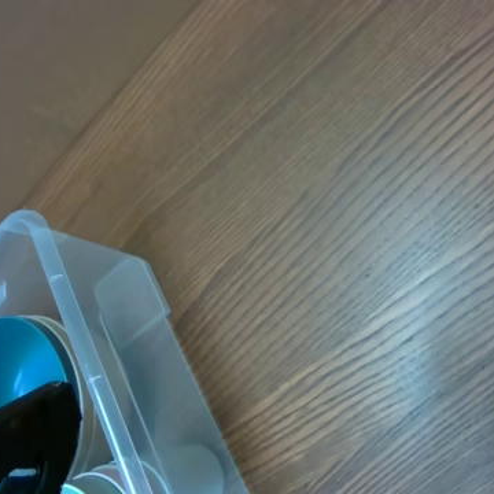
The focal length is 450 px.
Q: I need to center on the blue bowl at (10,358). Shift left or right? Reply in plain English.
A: From what I can see, left.
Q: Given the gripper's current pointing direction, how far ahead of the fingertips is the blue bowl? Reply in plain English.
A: Around 11 inches forward.
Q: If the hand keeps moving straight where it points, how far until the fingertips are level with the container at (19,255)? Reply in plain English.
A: 11 inches in the pointing direction.
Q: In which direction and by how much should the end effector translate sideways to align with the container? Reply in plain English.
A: Roughly 9 inches to the left for the container.
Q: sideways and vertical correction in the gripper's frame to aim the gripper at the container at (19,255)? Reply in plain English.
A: In the tool frame, pointing the fingers straight at the container at (19,255) calls for a shift of 9 inches to the left and 4 inches down.
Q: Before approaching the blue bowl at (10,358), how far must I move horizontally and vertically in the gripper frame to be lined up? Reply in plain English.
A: You'd move 11 inches to the left and 8 inches down.
